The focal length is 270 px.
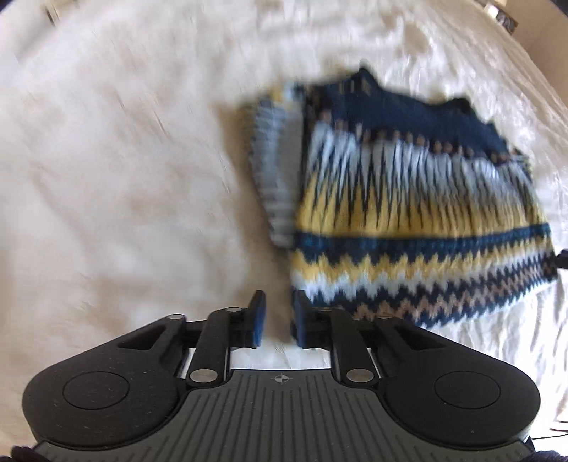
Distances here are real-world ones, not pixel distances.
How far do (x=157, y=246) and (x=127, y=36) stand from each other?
0.348 metres

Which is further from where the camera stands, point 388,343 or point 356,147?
point 356,147

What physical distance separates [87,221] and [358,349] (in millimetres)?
218

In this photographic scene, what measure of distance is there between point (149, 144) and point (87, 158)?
2.64 inches

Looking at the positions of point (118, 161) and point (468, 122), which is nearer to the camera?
point (118, 161)

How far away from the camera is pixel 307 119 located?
0.222 metres

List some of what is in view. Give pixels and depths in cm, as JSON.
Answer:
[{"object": "white bedspread", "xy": [124, 177], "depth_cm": 19.5}, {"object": "small knitted sweater", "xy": [401, 198], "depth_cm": 20.8}]

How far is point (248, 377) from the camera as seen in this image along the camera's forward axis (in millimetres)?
61

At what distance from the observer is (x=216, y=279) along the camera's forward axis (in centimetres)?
18.2

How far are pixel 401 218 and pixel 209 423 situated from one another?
20.4 centimetres

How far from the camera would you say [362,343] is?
7.6 cm

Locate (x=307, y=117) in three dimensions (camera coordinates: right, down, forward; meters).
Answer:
(0.024, -0.108, 0.223)

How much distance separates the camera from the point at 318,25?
0.969 ft

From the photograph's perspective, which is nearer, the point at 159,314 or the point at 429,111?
the point at 159,314

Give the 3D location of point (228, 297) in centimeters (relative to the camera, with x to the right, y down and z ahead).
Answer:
(-3.7, 4.2, 17.8)

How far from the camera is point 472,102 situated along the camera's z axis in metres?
0.294

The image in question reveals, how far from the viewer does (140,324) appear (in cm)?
16.1

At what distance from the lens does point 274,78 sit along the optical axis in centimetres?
24.1
